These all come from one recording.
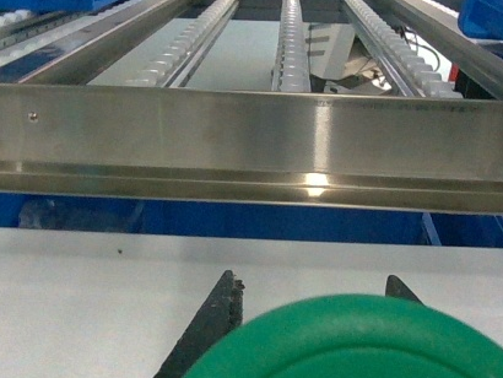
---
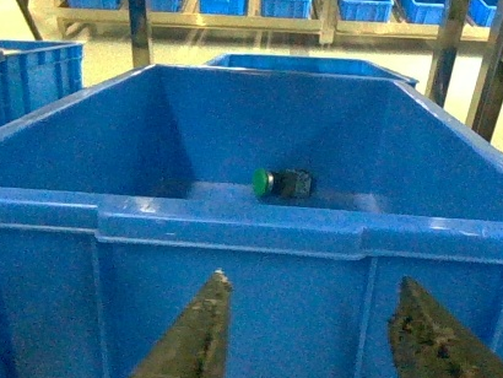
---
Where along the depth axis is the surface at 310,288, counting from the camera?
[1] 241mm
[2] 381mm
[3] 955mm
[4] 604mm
1
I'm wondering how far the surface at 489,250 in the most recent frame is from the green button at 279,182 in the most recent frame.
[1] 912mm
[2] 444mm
2
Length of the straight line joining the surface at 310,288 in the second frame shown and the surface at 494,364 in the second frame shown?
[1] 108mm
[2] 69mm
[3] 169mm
3
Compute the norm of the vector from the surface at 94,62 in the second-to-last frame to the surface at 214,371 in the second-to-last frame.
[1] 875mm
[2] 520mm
2
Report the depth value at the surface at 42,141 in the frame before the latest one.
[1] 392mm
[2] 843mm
1
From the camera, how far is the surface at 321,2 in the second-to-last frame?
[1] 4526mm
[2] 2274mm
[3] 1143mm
3
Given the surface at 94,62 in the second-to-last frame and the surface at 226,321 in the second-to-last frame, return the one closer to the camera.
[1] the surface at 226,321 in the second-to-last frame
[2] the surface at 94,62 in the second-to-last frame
1
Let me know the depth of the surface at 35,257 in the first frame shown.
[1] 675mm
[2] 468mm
2
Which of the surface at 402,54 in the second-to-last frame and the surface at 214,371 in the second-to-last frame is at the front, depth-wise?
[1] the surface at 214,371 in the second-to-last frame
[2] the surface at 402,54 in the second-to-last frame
1
